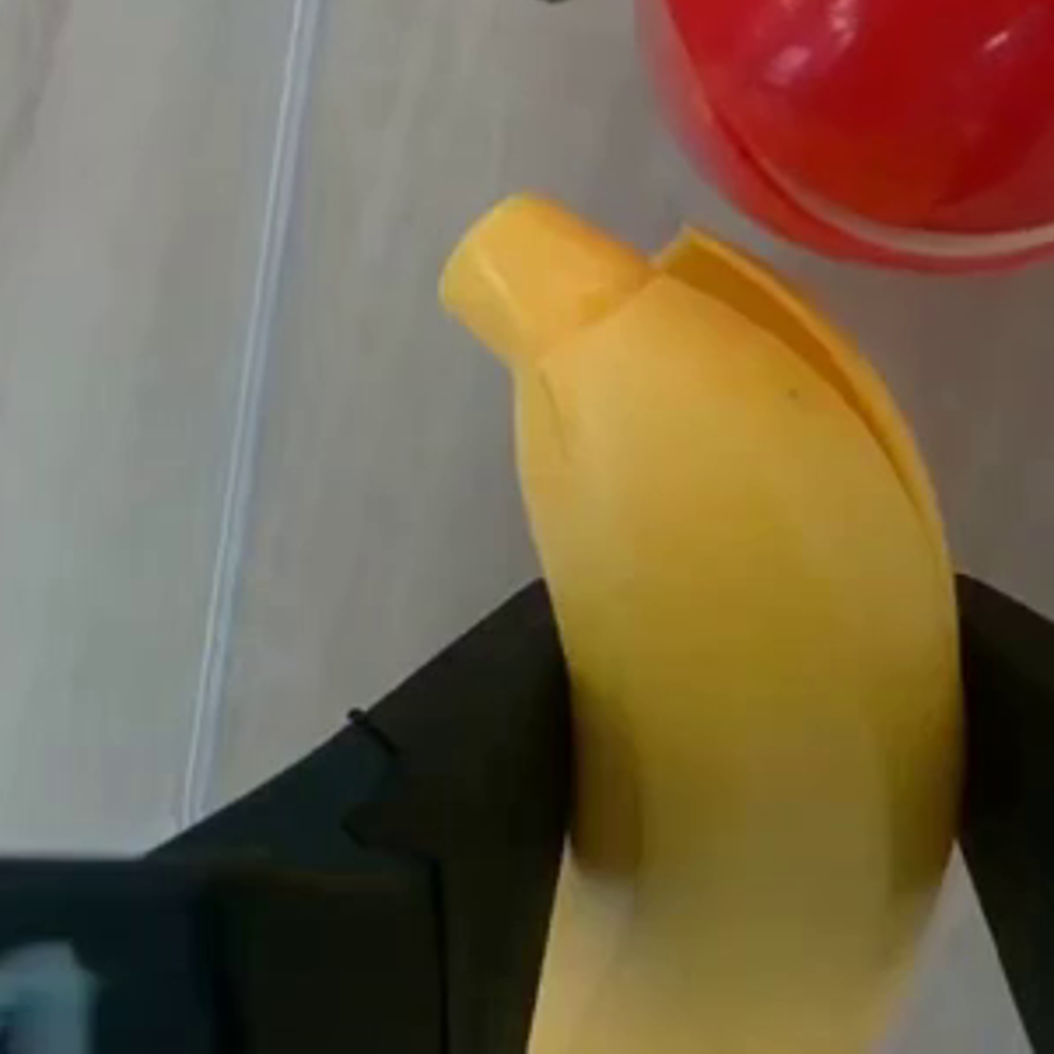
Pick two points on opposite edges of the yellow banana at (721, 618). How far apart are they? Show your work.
Actual size ≈ 3.0 cm
Endpoints: (565, 638), (951, 591)
Size in pixels = √((951 − 565)² + (638 − 591)²) = 389 px
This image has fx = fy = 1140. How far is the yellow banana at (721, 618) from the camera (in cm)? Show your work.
Depth = focal length × actual size ÷ size in pixels = 1140 × 3.0 ÷ 389 = 8.8 cm
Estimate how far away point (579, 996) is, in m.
0.09
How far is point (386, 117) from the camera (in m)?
0.14
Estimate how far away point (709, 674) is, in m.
0.08
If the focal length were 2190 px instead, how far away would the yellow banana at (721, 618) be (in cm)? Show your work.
Depth = focal length × actual size ÷ size in pixels = 2190 × 3.0 ÷ 389 = 16.9 cm
